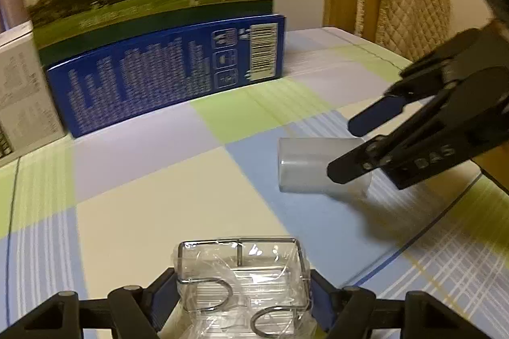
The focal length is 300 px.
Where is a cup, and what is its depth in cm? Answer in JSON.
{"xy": [303, 164], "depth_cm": 21.7}
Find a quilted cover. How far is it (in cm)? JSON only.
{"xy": [400, 4], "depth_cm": 53.9}
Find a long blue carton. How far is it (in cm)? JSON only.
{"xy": [171, 72], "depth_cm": 30.0}
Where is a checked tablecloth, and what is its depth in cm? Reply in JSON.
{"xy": [130, 188], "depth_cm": 23.9}
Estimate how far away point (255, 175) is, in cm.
24.9
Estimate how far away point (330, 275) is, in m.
0.19
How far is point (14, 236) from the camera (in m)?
0.20
